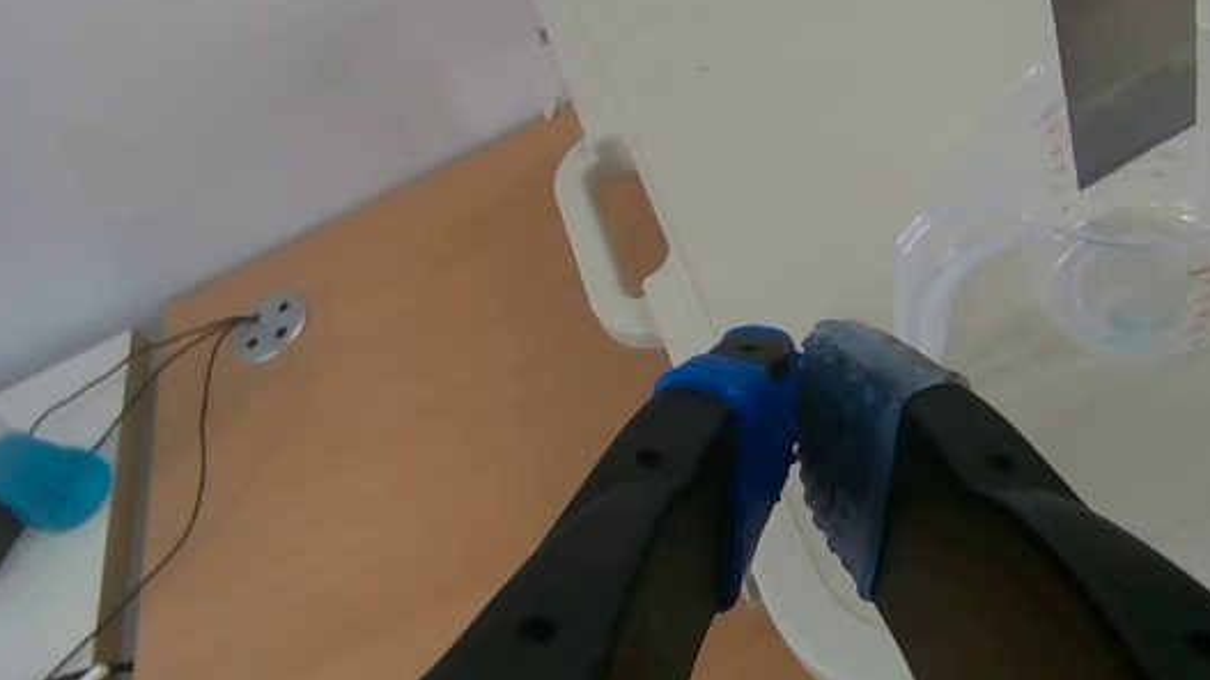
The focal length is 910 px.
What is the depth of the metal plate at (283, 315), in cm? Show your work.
Actual size ≈ 7.4 cm
Opposite edges: (241, 358), (302, 296)
Apparent size = √((302 - 241)² + (358 - 296)²) = 87 px
Distance = focal length × actual size / apparent size = 910 × 7.4 / 87 = 77.4 cm
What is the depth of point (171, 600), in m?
0.661
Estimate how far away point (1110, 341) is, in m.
0.321
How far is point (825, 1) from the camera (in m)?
0.483
